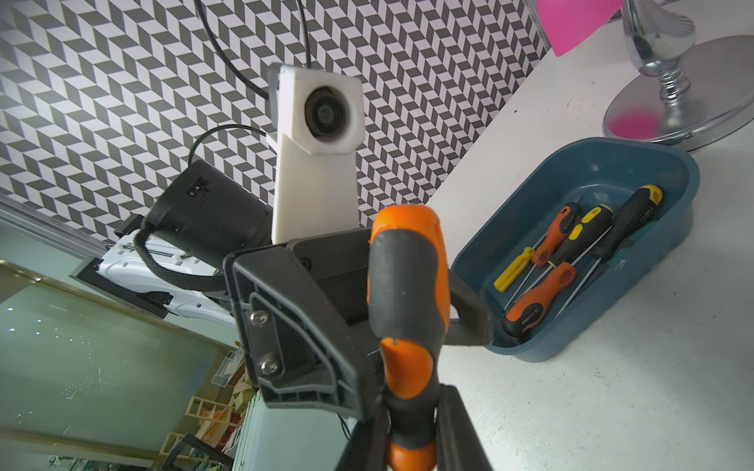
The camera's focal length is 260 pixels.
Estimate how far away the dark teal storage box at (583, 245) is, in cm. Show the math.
Physical size: about 16.8 cm
Opposite edges: (524, 181), (625, 292)
Apparent size = sqrt((625 - 524)^2 + (292 - 181)^2) = 150 px
Depth = focal length * physical size / apparent size = 260 * 16.8 / 150 = 29.1 cm
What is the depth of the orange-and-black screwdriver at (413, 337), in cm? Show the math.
Physical size: about 1.7 cm
Opposite edges: (377, 337), (444, 337)
Apparent size = 444 - 377 = 67 px
Depth = focal length * physical size / apparent size = 260 * 1.7 / 67 = 6.6 cm
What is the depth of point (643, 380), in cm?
21.5
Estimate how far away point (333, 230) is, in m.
0.151
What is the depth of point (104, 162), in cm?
46.7
